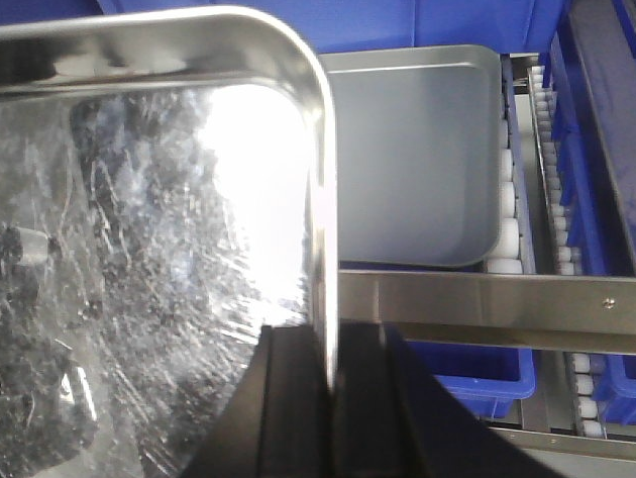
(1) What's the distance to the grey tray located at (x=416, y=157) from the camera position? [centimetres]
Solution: 40.5 centimetres.
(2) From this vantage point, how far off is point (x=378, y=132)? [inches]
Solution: 16.9 inches.
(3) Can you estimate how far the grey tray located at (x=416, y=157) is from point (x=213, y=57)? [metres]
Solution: 0.280 metres.
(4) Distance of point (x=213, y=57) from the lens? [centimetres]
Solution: 14.8 centimetres.
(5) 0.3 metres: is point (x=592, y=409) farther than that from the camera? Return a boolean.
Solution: True
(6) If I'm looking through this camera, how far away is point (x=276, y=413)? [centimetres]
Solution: 8.4 centimetres.
